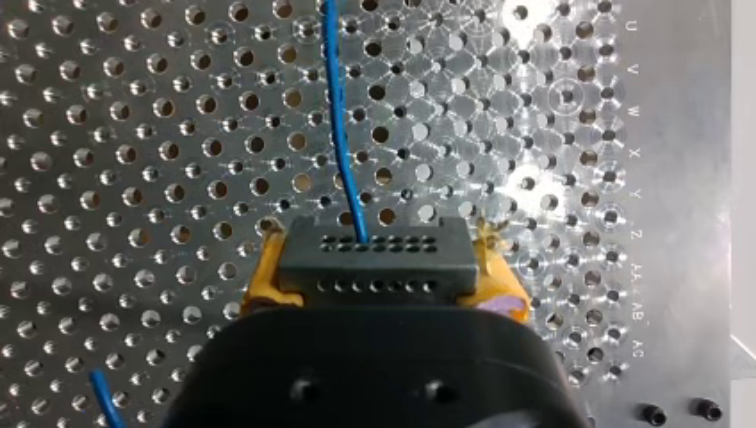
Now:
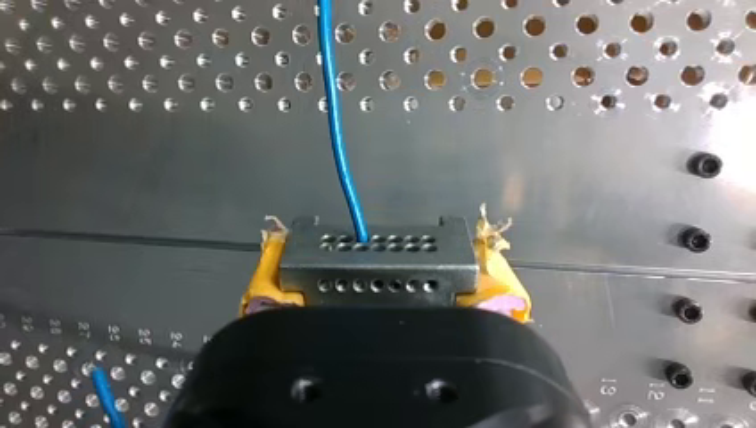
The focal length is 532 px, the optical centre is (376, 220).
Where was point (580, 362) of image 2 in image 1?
out of view
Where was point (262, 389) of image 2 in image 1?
on the gripper
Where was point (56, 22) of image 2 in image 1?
out of view
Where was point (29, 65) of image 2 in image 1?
out of view
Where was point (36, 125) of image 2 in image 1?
out of view
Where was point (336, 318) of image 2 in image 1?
on the gripper
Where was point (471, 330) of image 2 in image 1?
on the gripper
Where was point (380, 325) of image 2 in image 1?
on the gripper
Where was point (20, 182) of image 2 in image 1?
out of view
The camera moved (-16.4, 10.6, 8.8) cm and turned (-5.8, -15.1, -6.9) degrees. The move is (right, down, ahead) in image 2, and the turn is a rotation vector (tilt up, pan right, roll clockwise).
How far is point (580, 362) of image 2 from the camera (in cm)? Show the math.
In image 1: out of view, so can't triangulate
Depth ~ 24.2 cm
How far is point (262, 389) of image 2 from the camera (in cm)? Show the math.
In image 1: it moves with the camera, so can't triangulate
Depth ~ 7.3 cm
